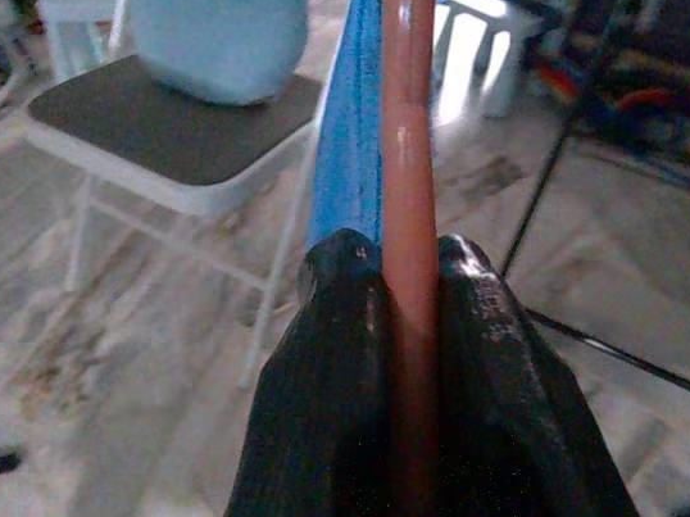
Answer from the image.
Where along the depth axis is pixel (404, 439), counting from the camera? Use centimeters.
=> 6.8 centimeters
please estimate depth for pixel (21, 302)
Use centimeters.
=> 98.7 centimeters
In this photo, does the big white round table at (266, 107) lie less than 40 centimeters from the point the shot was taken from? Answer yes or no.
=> I can't spot any big white round table.
